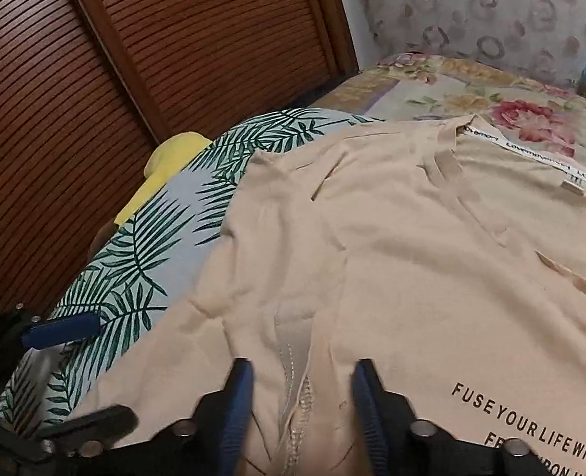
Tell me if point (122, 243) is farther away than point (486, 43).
no
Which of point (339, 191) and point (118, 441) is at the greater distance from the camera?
Point (339, 191) is the more distant one.
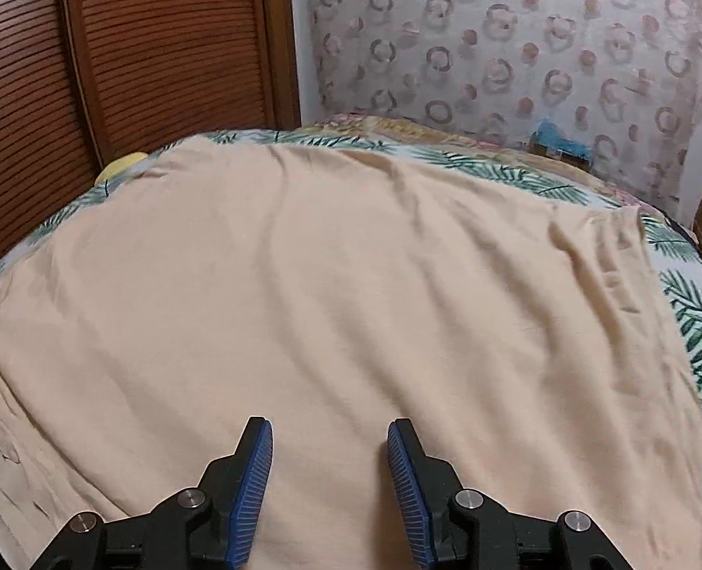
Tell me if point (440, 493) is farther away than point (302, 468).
no
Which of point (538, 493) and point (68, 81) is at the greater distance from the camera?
Point (68, 81) is the more distant one.
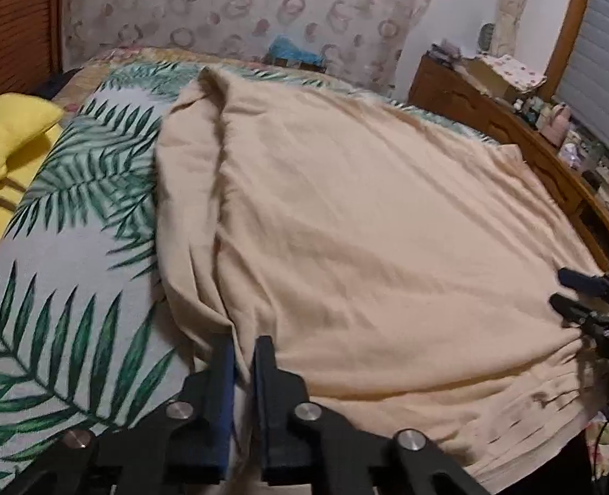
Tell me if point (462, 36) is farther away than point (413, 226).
yes
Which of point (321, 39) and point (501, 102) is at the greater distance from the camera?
Point (321, 39) is the more distant one.
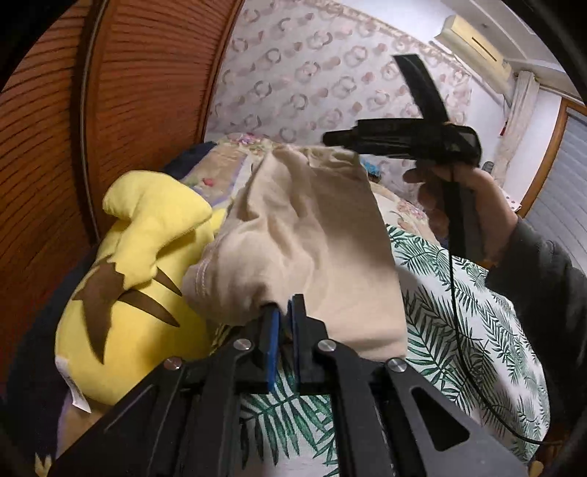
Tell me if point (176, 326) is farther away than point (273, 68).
no
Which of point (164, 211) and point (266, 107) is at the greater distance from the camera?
Point (266, 107) is the more distant one.
